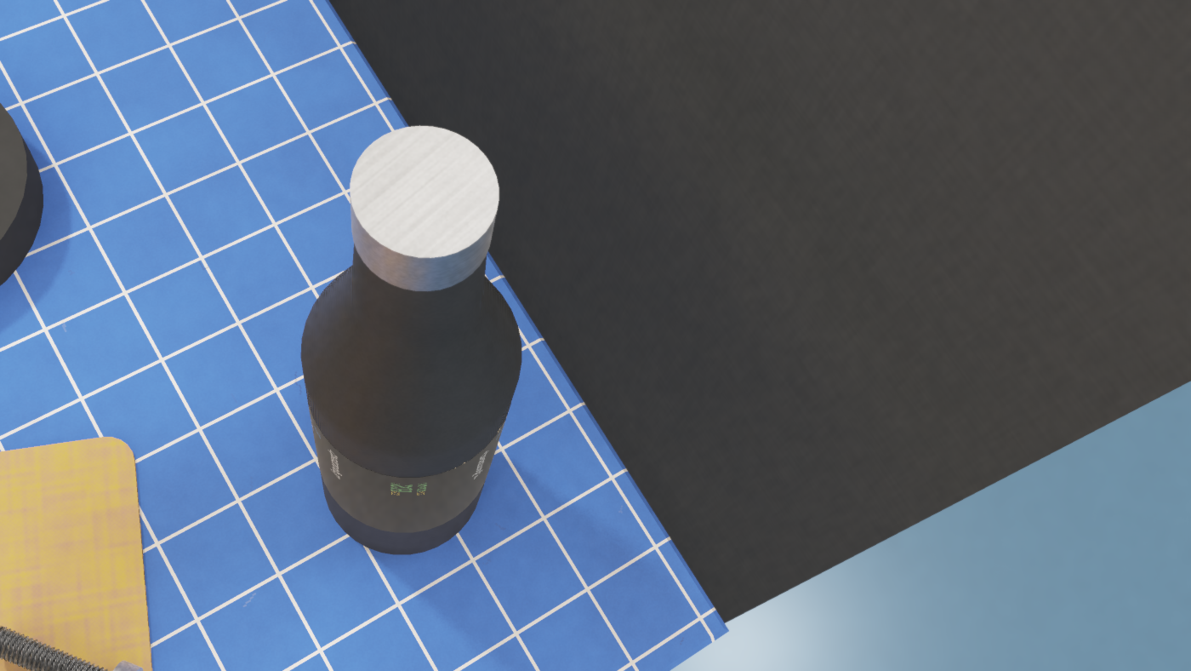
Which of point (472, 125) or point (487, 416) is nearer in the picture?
point (487, 416)

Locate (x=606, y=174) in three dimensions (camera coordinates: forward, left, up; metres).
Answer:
(0.698, -0.007, 0.093)

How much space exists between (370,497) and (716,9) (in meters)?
0.270

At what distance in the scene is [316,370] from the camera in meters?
0.313

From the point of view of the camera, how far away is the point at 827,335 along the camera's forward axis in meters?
0.566

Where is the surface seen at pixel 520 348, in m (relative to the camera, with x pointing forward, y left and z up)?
(0.332, 0.021, -0.004)

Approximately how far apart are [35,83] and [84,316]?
0.346 ft

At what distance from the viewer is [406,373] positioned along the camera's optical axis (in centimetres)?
29.2

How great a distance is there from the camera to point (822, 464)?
24.92 inches

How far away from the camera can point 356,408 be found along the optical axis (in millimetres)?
307

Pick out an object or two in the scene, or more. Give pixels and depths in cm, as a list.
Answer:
- bottle [412, 346]: 28.1 cm

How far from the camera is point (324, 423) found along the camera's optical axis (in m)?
0.326

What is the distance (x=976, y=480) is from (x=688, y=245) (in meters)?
0.208

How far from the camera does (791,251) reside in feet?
1.830

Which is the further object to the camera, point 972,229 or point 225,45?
point 225,45

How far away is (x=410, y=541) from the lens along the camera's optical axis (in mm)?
423

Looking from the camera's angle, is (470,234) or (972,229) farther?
(972,229)

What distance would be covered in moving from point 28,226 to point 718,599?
0.574 metres
